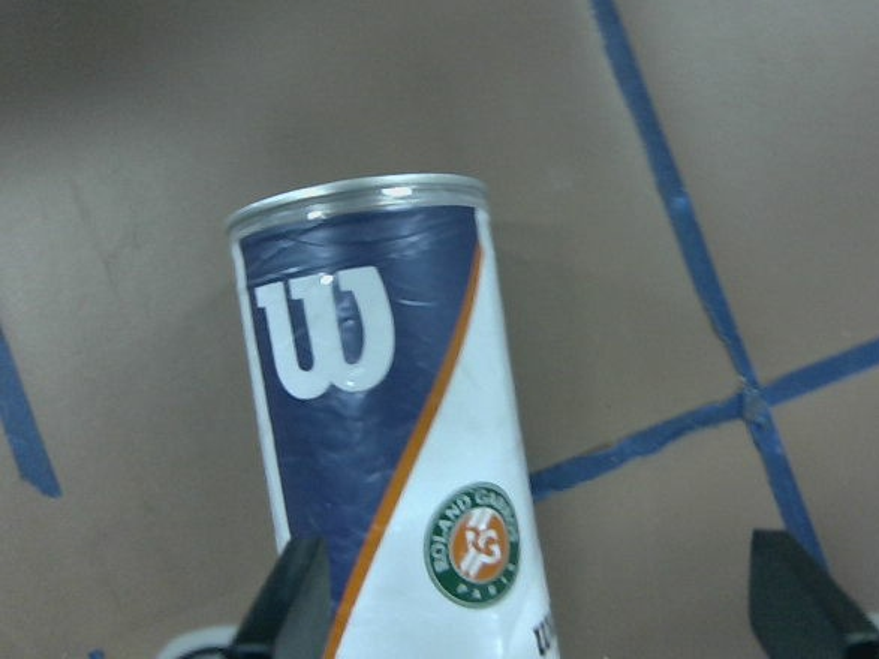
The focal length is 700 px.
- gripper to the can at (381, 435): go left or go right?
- Pretty sure it's left.
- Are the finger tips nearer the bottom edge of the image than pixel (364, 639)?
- No.
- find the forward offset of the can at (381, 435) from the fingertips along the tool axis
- Around 0.013 metres to go.
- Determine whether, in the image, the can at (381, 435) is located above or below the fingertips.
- In the image, the can at (381, 435) is above the fingertips.
